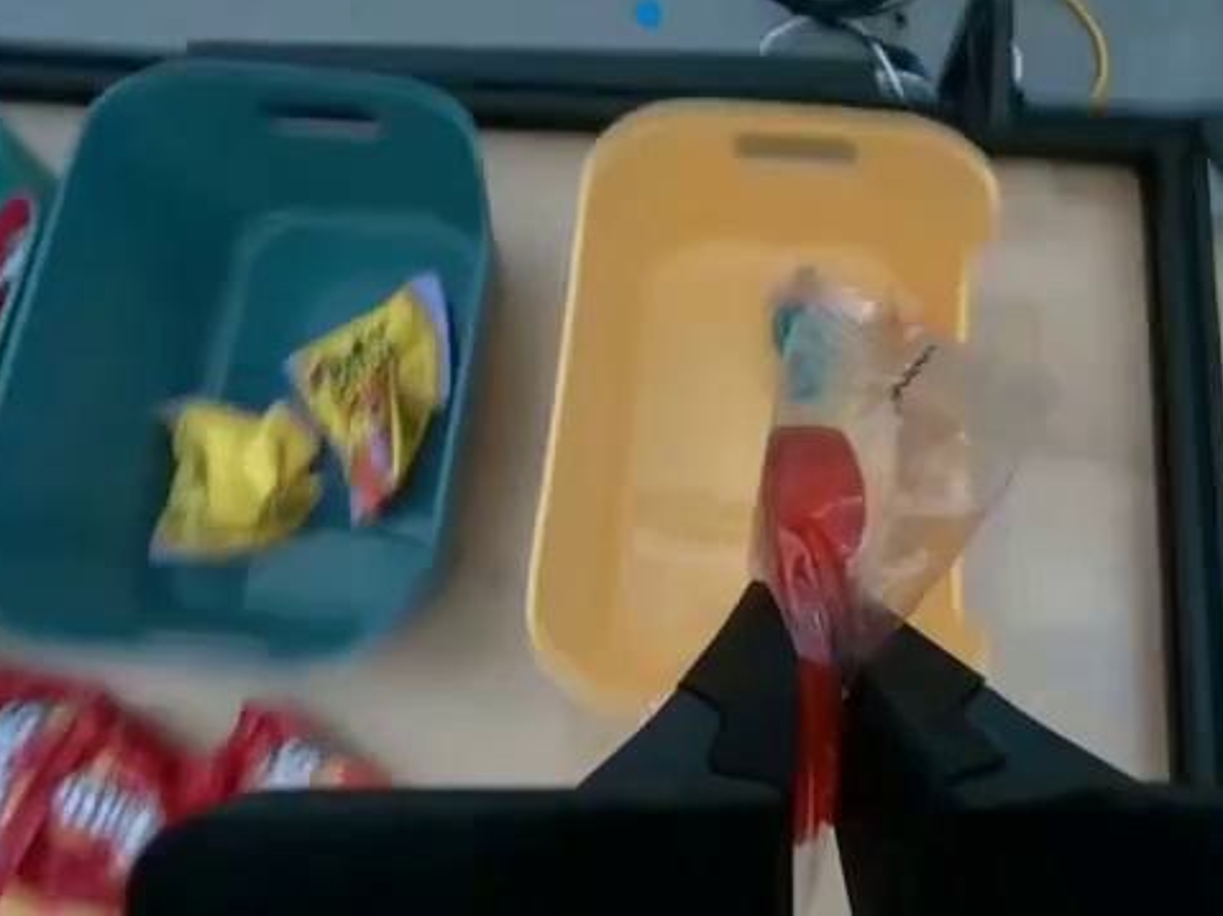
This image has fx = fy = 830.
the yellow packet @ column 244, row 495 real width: 55 millimeters.
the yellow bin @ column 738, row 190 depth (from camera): 325 millimeters.
